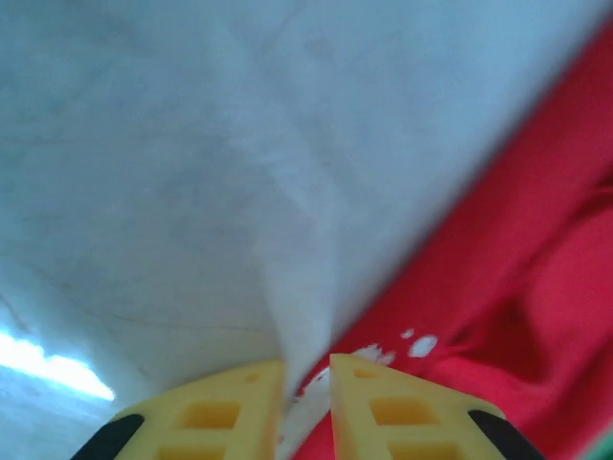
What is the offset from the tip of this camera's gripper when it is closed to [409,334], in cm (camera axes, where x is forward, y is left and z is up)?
(0.1, -2.6, 0.9)

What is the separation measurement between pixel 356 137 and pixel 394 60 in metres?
0.014

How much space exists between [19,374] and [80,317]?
1.5 centimetres

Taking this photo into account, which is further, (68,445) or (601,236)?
(601,236)

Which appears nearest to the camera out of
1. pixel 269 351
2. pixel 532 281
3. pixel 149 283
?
pixel 149 283

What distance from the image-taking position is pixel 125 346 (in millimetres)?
68

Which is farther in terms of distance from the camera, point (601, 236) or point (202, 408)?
point (601, 236)

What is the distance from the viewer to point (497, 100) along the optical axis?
7.8cm

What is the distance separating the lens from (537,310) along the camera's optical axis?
115 millimetres

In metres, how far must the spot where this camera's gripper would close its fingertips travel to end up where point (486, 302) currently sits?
0.053

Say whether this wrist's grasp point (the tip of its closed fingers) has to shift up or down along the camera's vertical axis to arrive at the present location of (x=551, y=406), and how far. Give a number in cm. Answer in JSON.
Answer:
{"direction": "down", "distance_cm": 3.3}

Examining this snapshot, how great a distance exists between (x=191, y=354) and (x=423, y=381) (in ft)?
0.153

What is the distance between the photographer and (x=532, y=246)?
0.099 meters

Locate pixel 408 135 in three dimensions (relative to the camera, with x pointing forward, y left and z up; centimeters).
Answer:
(7.3, -2.1, 1.9)

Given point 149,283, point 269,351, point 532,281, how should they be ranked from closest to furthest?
point 149,283 < point 269,351 < point 532,281

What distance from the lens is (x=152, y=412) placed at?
64 millimetres

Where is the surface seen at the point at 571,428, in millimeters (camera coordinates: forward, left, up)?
(145, -105, -77)

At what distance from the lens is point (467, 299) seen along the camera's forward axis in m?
0.095

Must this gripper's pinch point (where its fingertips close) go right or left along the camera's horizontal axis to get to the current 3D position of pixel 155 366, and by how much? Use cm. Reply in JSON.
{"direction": "left", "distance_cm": 2.9}

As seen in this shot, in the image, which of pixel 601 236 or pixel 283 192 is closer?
pixel 283 192

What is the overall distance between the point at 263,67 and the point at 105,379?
62 mm

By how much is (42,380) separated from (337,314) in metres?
0.059

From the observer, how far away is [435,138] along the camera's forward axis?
0.249 ft

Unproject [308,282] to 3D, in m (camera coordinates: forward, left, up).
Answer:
(0.080, -0.002, -0.011)

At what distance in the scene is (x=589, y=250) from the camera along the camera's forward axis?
111 mm

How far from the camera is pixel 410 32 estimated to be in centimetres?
6.3
